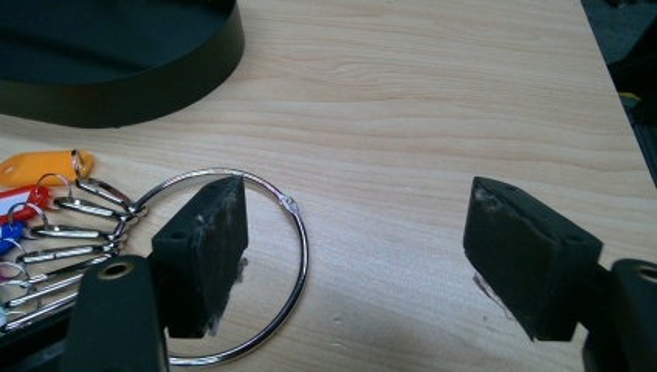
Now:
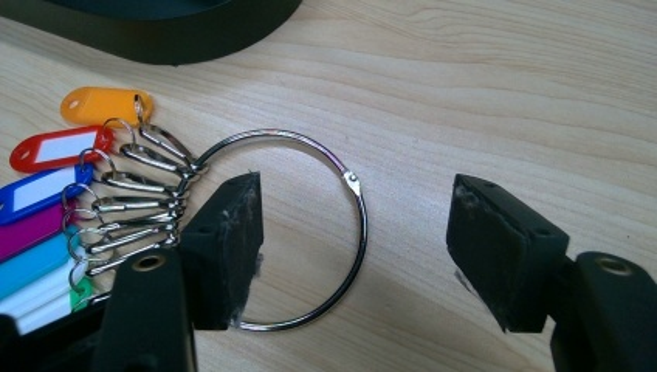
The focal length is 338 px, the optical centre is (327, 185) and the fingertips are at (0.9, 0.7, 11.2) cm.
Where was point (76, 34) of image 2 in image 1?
[17, 107]
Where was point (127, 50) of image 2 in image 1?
[69, 116]
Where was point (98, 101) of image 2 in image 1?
[34, 164]
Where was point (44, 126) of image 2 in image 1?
out of view
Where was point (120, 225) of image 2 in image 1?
[47, 276]
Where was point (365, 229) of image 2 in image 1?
[306, 249]
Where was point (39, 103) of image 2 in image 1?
out of view
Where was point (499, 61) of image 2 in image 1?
[411, 95]
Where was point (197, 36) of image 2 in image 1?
[137, 96]
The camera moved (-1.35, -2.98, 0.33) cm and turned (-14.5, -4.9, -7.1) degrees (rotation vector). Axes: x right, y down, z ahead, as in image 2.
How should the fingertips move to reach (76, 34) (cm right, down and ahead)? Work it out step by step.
Match in image 1: (17, 107)
Lens distortion: small
Without the rotation = (17, 107) rotated by (14.5, 4.9, 7.1) degrees = (54, -20)
Parallax in y = -20 - 34 = -54 px
Pixels from centre = -20 - 185 = -205 px
Depth = (focal length * move down - pixels from centre * move ahead) / parallax = (338 * (-2.98) - (-205) * 0.33) / (-54) = (-1007.24 - (-67.65)) / (-54) = -939.59 / (-54) = 17.4 cm
Right of the camera ≈ -13.1 cm
Down from the camera ≈ -7.9 cm
Offset = (right, down, depth) - fingertips = (-13.1, -7.9, 17.4) - (0.9, 0.7, 11.2) = (-14.0, -8.6, 6.2) cm
Is that point where the fingertips would close? no
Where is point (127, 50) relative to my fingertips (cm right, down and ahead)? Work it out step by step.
Match in image 1: (69, 116)
Lens distortion: small
Without the rotation = (69, 116) rotated by (14.5, 4.9, 7.1) degrees = (106, -5)
Parallax in y = -5 - 50 = -55 px
Pixels from centre = -5 - 185 = -190 px
Depth = (focal length * move down - pixels from centre * move ahead) / parallax = (338 * (-2.98) - (-190) * 0.33) / (-55) = (-1007.24 - (-62.7)) / (-55) = -944.54 / (-55) = 17.2 cm
Right of the camera ≈ -10.3 cm
Down from the camera ≈ -7.0 cm
Offset = (right, down, depth) - fingertips = (-10.3, -7.0, 17.2) - (0.9, 0.7, 11.2) = (-11.2, -7.7, 6.0) cm
Is that point where the fingertips would close? no
